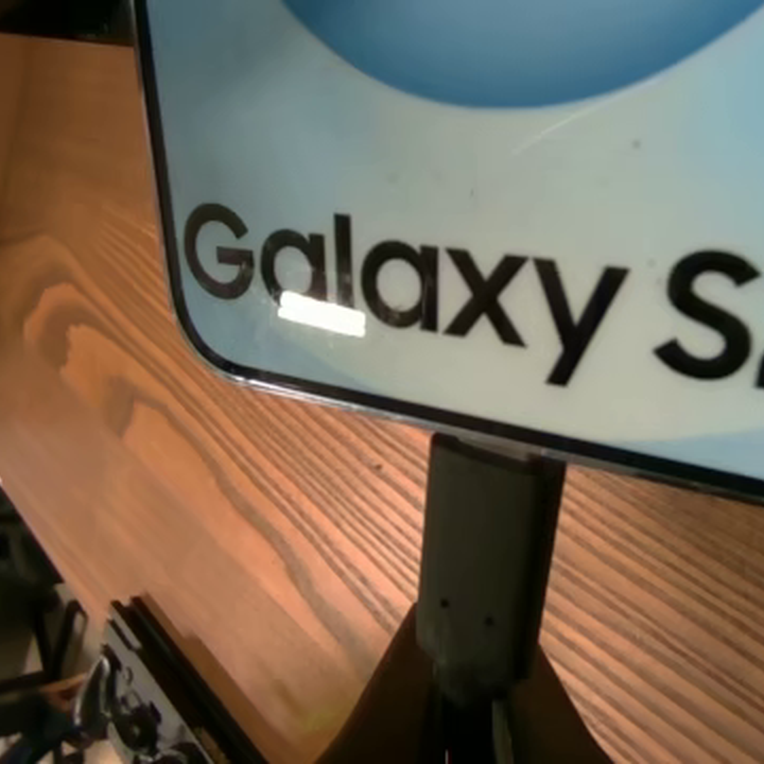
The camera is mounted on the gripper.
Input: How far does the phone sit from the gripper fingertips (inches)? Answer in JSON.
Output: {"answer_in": 2.7}
